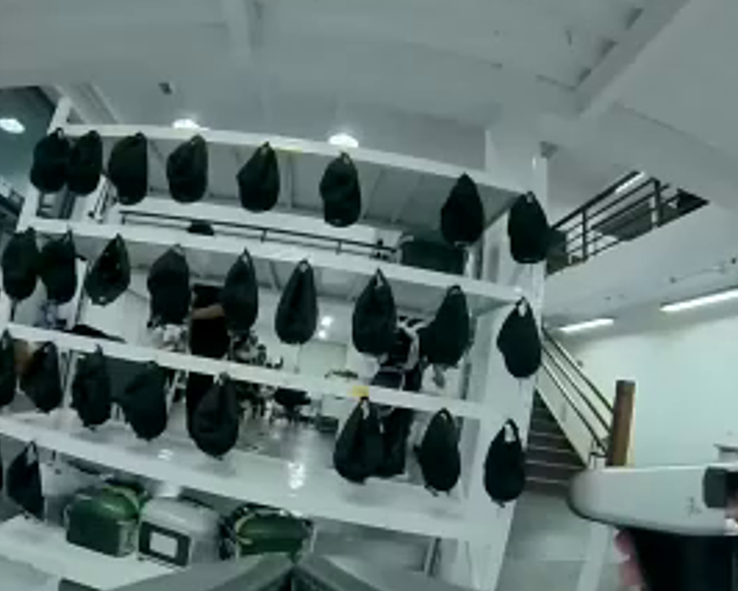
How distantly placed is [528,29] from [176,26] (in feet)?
6.284

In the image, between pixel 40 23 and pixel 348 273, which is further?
pixel 40 23

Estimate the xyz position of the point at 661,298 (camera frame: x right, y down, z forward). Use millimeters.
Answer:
(3514, -40, 4731)

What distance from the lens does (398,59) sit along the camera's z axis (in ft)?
7.541

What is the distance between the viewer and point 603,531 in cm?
138.8

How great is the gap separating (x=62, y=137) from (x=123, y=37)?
124.8cm

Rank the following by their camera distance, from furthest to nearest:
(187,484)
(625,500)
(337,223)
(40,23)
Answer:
(40,23)
(337,223)
(187,484)
(625,500)

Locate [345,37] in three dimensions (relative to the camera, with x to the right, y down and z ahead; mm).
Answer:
(-89, -1455, 2224)

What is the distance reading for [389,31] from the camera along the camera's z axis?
2.171m

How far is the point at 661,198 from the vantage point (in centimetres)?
431.4

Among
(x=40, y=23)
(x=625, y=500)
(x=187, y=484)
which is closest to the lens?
(x=625, y=500)

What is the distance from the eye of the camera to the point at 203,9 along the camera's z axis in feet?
6.560

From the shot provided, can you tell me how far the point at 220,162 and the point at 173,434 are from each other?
48.63 inches

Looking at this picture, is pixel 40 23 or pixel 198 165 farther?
pixel 40 23

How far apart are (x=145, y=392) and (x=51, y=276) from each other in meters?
0.576

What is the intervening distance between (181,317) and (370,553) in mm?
1421

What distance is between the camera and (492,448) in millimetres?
1388

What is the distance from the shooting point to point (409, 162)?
155.9 cm

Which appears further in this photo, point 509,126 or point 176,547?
point 509,126

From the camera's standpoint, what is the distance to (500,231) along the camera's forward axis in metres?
2.018

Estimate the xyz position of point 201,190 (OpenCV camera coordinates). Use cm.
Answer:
(-57.9, -38.6, 139.8)

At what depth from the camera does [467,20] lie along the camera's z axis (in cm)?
204.3

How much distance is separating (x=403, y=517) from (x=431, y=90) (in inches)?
85.13
